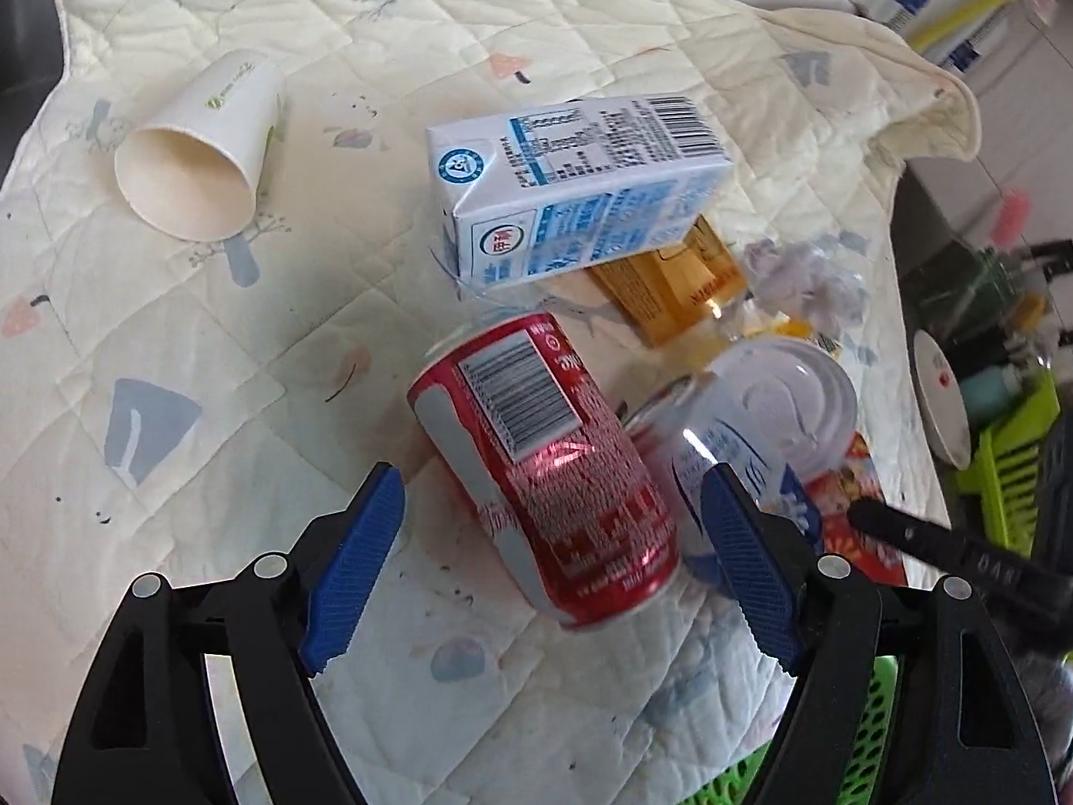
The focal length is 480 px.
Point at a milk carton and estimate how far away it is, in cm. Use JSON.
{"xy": [585, 182], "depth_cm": 14.5}
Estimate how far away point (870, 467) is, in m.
0.223
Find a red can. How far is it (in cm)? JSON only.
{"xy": [568, 502], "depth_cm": 14.1}
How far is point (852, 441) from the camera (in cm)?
23.3
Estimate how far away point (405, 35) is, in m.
0.262
